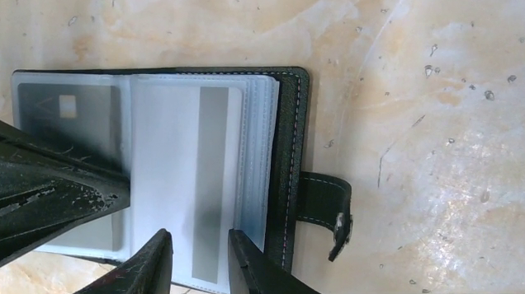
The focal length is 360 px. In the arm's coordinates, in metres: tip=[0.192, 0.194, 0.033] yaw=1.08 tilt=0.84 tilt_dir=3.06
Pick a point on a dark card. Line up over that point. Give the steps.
Dark card: pixel (71, 110)
Where the gripper would land: (210, 230)
Offset right in the picture ≈ -0.074 m
Offset up in the picture ≈ 0.053 m
Picture right, in the arm's axes = (cos(yaw), sin(yaw)) = (cos(1.08), sin(1.08)) = (0.471, 0.882)
Picture up, in the arm's axes = (-sin(yaw), cos(yaw)) = (-0.882, 0.471)
Move = offset right * picture right + offset up * picture up = -0.074 * (0.471, 0.882) + 0.053 * (-0.882, 0.471) = (-0.082, -0.040) m
Goal = tip + move = (0.192, 0.194) + (-0.082, -0.040) = (0.110, 0.154) m
Distance to move = sqrt((-0.082)^2 + (-0.040)^2) = 0.091 m
Lined up to begin with (within 0.02 m)? 0.091 >= 0.02, so no
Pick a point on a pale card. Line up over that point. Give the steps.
Pale card: pixel (182, 176)
Where the gripper would land: (210, 230)
Offset right in the picture ≈ -0.014 m
Offset up in the picture ≈ 0.023 m
Picture right, in the arm's axes = (cos(yaw), sin(yaw)) = (cos(1.08), sin(1.08)) = (0.471, 0.882)
Picture up, in the arm's axes = (-sin(yaw), cos(yaw)) = (-0.882, 0.471)
Move = offset right * picture right + offset up * picture up = -0.014 * (0.471, 0.882) + 0.023 * (-0.882, 0.471) = (-0.027, -0.002) m
Goal = tip + move = (0.192, 0.194) + (-0.027, -0.002) = (0.165, 0.192) m
Distance to move = sqrt((-0.027)^2 + (-0.002)^2) = 0.027 m
Lined up to begin with (within 0.02 m)? 0.027 >= 0.02, so no
